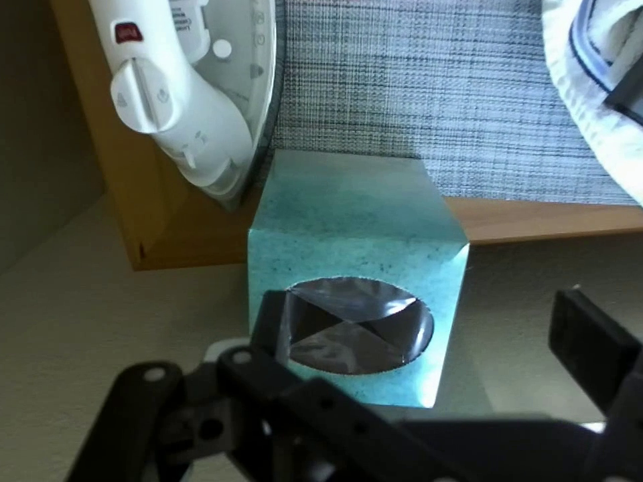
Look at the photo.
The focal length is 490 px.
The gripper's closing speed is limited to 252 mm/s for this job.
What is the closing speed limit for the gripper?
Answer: The gripper's closing speed is limited to 252 mm/s.
Estimate depth: the tissue dispenser located at 360,263. (Unit: metres) Digits only.
Answer: 0.245
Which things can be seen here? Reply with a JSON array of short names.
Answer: ["teal box with oval opening", "white iron", "grey woven mat", "wooden surface", "white fabric item", "black gripper"]
What's the length of the vector from the tissue dispenser located at 360,263 to the point at 463,303 (metres)? Digits only.
Answer: 0.219
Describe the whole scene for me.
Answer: A black gripper reaches in from the bottom of the view, close to a teal box with an oval clear-film opening. Behind the box is a wooden surface with a grey woven mat, where a white iron rests on the left and a piece of white fabric with a dark part sits on the right. Plain, pale surfaces fill the areas around the wood.
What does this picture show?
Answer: It shows a black gripper near a teal box with an oval opening, with a white iron and a grey woven mat on a wooden surface behind it.
Quick one: the point at 463,303 or the point at 184,136, which is farther out from the camera?
Answer: point at 463,303
How far into the scene is the point at 500,150, counting from the camera (metres)? Digits only.
Answer: 0.351
